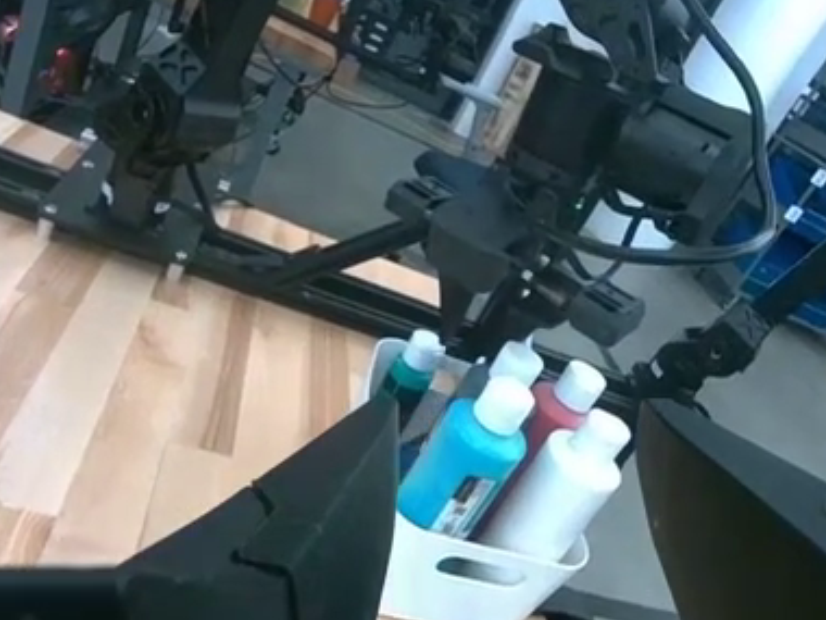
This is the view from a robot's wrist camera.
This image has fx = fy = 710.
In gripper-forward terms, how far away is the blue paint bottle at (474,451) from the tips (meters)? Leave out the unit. 0.234
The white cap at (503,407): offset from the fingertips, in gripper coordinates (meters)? right: 0.008, down: 0.125, forward: 0.245
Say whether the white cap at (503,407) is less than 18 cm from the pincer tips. No.
